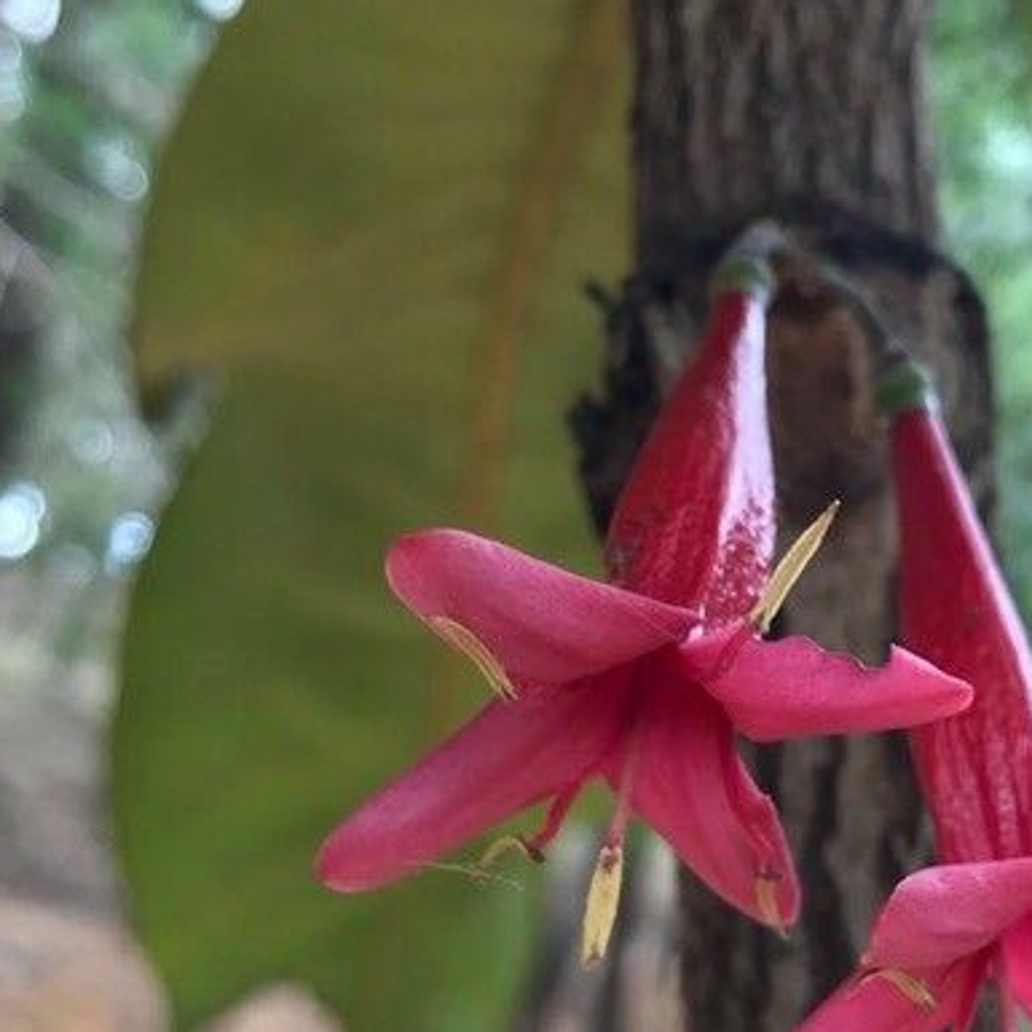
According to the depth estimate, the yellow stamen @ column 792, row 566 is 185 millimeters from the camera.
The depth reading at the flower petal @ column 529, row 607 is 177 millimeters.
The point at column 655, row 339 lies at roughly 245 millimeters from the camera.
